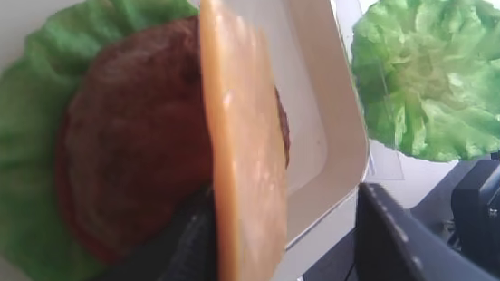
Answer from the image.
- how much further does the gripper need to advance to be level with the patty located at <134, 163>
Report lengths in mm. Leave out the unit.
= 21
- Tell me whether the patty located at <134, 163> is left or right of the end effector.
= left
